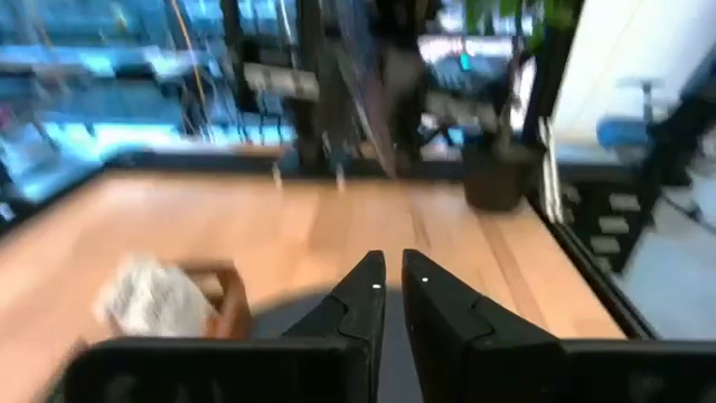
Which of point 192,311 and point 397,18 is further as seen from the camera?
point 192,311

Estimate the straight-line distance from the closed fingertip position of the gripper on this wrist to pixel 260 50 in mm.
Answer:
194

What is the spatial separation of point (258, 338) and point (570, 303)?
0.318 metres

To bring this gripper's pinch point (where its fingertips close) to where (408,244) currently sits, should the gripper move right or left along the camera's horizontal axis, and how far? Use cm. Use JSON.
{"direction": "right", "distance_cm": 5.2}

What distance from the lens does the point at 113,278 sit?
0.402 m

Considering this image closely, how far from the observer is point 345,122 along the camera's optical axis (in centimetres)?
23.8

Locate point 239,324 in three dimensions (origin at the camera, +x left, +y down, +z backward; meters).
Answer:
(0.104, 0.102, -0.309)

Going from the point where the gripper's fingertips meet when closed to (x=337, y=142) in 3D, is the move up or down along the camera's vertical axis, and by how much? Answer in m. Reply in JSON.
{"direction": "up", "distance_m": 0.060}

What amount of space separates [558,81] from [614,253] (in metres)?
0.346

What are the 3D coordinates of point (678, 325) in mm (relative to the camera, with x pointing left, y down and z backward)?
(-1204, 455, -1360)

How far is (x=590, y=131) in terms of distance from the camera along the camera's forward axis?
2526 mm

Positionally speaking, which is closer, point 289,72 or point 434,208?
point 289,72

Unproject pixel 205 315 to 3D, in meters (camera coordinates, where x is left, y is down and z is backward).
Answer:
(0.123, 0.087, -0.286)

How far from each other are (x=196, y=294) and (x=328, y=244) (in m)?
0.200

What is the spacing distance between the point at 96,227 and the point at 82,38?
3.281 meters

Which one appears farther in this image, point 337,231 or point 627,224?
point 627,224

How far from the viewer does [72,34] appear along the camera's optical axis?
9.311 feet

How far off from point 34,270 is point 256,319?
0.927 ft

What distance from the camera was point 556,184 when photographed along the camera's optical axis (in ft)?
1.761

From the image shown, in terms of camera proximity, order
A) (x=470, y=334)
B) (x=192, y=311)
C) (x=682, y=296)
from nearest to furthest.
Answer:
(x=470, y=334) → (x=192, y=311) → (x=682, y=296)

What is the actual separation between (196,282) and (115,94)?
3.484 m

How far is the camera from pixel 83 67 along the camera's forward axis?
5.561 feet

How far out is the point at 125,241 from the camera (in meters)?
0.465

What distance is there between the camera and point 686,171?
590 millimetres

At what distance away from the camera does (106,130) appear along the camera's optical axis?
319.3 centimetres

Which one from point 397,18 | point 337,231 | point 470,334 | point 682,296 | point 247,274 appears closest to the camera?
point 470,334

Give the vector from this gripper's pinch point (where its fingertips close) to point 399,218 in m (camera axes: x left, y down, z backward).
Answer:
(-0.046, 0.001, -0.415)
